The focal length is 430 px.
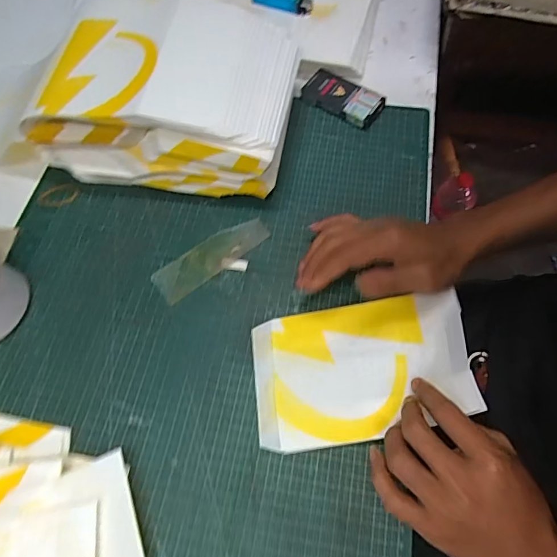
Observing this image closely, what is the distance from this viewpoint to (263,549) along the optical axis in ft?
1.204

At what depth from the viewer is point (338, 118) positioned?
19.52 inches

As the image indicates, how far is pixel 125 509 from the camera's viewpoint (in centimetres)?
37.2

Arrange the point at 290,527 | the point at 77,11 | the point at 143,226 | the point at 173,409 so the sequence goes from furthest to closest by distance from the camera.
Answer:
the point at 77,11
the point at 143,226
the point at 173,409
the point at 290,527

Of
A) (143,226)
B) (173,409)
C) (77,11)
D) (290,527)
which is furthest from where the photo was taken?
(77,11)

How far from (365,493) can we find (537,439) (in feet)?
0.599

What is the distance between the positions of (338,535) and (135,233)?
0.343m

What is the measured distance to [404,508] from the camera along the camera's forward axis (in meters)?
0.311

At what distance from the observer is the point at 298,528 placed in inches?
14.47

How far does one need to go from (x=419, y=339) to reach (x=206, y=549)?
23.7 cm

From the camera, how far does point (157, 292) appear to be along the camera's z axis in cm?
45.3

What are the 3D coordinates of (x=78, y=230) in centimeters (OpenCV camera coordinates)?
(-22.1, -5.7, 49.6)

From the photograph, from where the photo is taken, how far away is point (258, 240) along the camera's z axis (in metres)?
0.461

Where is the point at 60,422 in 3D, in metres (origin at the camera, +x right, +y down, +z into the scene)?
(-0.193, 0.124, 0.424)

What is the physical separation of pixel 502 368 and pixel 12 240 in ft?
1.789

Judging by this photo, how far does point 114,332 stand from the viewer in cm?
44.6

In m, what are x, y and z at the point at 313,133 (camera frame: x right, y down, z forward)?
(0.043, -0.176, 0.500)

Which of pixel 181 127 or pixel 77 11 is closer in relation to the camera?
pixel 181 127

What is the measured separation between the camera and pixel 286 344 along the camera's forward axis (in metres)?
0.410

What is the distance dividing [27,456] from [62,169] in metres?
0.295

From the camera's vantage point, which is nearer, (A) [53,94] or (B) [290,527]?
(B) [290,527]

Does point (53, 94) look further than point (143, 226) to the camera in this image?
No

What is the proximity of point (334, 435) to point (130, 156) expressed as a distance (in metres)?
0.338
